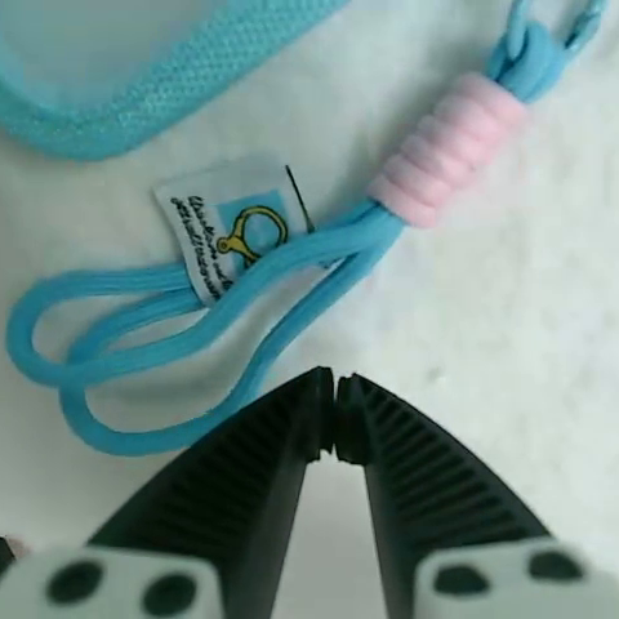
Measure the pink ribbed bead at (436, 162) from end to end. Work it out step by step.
True size: about 3.2 cm
Opposite edges: (394, 212), (501, 87)
Apparent size = sqrt((501 - 394)^2 + (212 - 87)^2) = 165 px
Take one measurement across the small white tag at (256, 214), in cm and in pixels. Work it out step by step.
True size: about 3.0 cm
Opposite edges: (182, 246), (299, 197)
Apparent size = sqrt((299 - 182)^2 + (246 - 197)^2) = 127 px
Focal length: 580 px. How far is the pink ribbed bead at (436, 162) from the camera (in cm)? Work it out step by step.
Distance = focal length * true size / apparent size = 580 * 3.2 / 165 = 11.2 cm
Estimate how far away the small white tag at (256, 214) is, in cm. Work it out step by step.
Distance = focal length * true size / apparent size = 580 * 3.0 / 127 = 13.7 cm
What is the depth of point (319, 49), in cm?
11.6
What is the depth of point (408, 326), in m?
0.141
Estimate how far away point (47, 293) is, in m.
0.137
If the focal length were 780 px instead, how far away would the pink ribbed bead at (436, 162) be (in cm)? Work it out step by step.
Distance = focal length * true size / apparent size = 780 * 3.2 / 165 = 15.1 cm
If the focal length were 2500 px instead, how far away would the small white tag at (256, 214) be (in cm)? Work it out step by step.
Distance = focal length * true size / apparent size = 2500 * 3.0 / 127 = 59.1 cm
